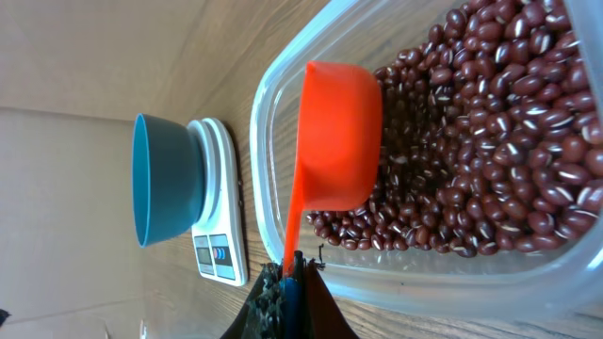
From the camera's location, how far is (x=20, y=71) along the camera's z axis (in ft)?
2.23

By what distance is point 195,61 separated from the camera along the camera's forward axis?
548 mm

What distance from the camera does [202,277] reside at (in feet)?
1.65

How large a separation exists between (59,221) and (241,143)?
92.9cm

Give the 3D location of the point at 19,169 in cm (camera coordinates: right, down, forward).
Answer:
(-84.4, 0.3, 91.6)

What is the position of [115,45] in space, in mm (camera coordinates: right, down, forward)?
(-370, -247, 612)

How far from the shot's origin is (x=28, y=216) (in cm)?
92.6

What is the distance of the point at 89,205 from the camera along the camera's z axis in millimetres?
1011

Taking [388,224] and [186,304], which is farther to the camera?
[186,304]

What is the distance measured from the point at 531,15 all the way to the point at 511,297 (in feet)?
0.27

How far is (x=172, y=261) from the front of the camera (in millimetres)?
680

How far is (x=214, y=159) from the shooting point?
1.189ft

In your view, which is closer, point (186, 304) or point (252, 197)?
point (252, 197)

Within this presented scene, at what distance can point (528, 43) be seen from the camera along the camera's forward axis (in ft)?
0.31

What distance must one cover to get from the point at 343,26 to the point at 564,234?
105mm

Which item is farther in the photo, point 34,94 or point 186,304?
point 34,94

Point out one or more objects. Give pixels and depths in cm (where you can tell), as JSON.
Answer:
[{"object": "orange scoop", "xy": [340, 132]}, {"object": "clear tub", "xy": [267, 188]}, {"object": "beans", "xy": [490, 141], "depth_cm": 10.9}]

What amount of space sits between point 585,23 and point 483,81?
0.139 ft
